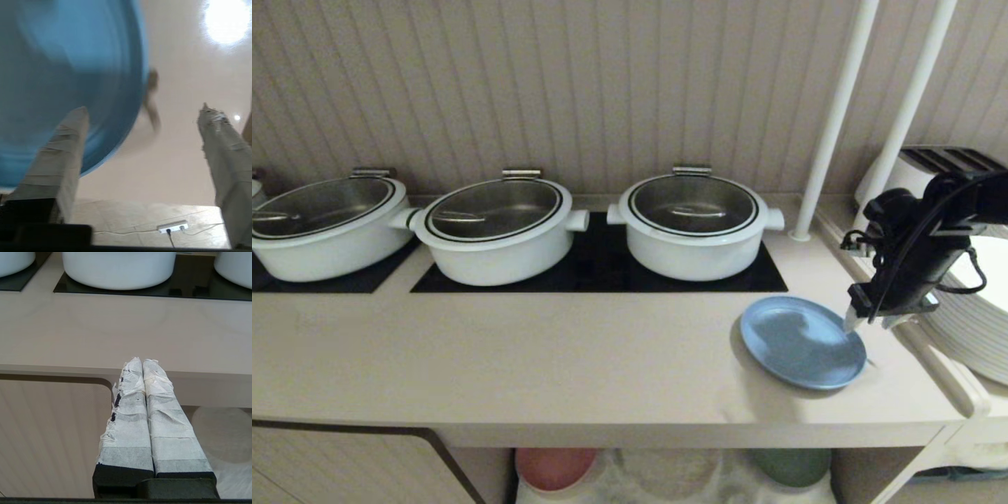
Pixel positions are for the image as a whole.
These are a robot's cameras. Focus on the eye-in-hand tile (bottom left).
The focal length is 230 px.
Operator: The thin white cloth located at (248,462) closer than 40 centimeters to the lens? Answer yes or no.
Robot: No.
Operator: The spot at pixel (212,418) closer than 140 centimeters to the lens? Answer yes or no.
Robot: Yes.
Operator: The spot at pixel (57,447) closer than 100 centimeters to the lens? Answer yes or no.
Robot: Yes.
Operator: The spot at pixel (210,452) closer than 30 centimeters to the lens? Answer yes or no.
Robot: No.
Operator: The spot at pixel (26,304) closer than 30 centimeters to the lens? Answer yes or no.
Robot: No.
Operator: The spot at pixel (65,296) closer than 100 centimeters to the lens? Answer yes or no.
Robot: Yes.
